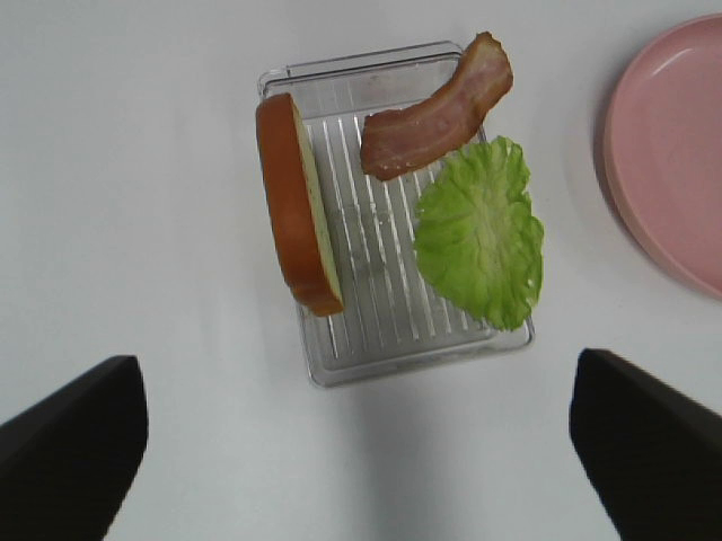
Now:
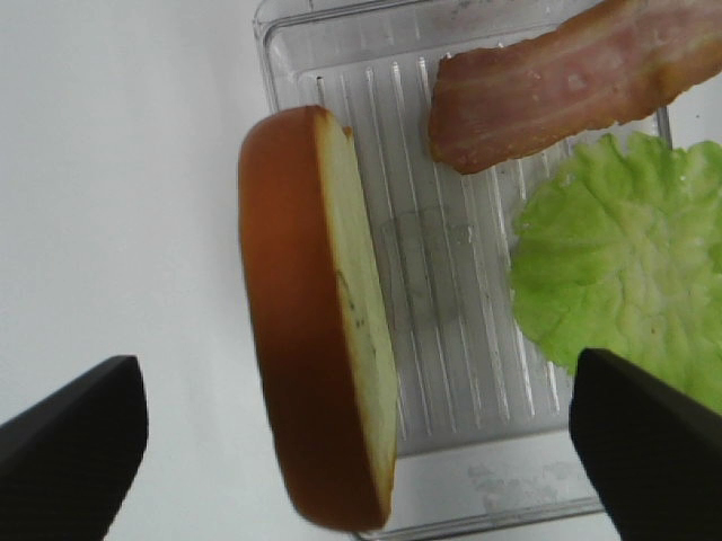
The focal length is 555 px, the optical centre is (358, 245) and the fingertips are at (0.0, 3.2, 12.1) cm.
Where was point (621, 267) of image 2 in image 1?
[475, 227]
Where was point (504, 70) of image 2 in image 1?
[403, 121]
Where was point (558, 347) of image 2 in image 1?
[446, 287]
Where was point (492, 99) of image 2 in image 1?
[397, 137]
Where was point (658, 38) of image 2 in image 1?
[473, 90]
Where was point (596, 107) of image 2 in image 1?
[453, 137]
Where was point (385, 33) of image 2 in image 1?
[332, 97]
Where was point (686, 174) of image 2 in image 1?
[493, 157]
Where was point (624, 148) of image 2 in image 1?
[466, 153]
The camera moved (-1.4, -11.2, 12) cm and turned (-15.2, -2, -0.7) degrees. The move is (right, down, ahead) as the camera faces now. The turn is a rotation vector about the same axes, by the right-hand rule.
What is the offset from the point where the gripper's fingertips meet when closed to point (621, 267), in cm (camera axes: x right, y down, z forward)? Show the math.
Same point in image 1: (475, 227)
Lens distortion: small
Without the rotation = (475, 227) rotated by (15.2, 2, 0.7) degrees = (502, 76)
Shift in y = 76 − 267 = -191 px
Pixels from centre = 76 − 245 = -169 px
Depth = (focal length × move down − pixels from centre × move ahead) ÷ shift = (555 × (-11.2) − (-169) × 12) ÷ (-191) = (-6216 − (-2028)) ÷ (-191) = -4188 ÷ (-191) = 21.9 cm
Right of the camera ≈ 10.2 cm
Down from the camera ≈ 0.8 cm
Offset = (right, down, depth) − fingertips = (10.2, 0.8, 21.9) − (0.0, 3.2, 12.1) = (10.2, -2.4, 9.8) cm
Would closing now pinch that exact spot? no
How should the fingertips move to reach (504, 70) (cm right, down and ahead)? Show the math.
Same point in image 1: (403, 121)
Lens distortion: small
Without the rotation = (403, 121) rotated by (15.2, 2, 0.7) degrees = (431, -48)
Shift in y = -48 − 70 = -118 px
Pixels from centre = -48 − 245 = -293 px
Depth = (focal length × move down − pixels from centre × move ahead) ÷ shift = (555 × (-11.2) − (-293) × 12) ÷ (-118) = (-6216 − (-3516)) ÷ (-118) = -2700 ÷ (-118) = 22.9 cm
Right of the camera = (x − centre x) × depth ÷ focal length = (504 − 358) × 22.9 ÷ 555 = 6.0 cm
Down from the camera = (y − centre y) × depth ÷ focal length = (70 − 245) × 22.9 ÷ 555 = -7.2 cm
Offset = (right, down, depth) − fingertips = (6.0, -7.2, 22.9) − (0.0, 3.2, 12.1) = (6.0, -10.4, 10.8) cm
Would closing now pinch that exact spot? no
